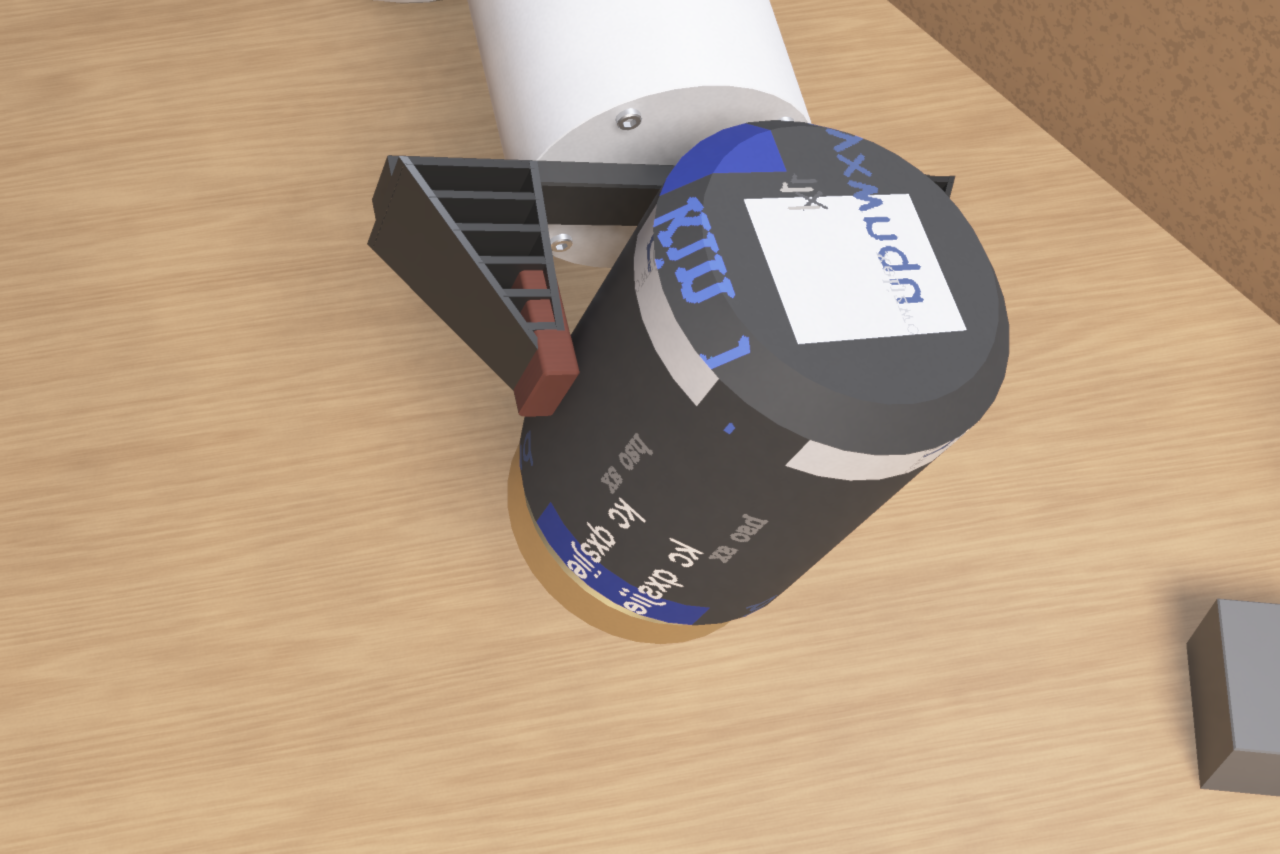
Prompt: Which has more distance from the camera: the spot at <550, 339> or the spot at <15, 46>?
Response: spot at <15, 46>

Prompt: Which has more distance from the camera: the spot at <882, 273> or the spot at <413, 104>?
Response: spot at <413, 104>

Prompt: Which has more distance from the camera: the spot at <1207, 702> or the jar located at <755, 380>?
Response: spot at <1207, 702>

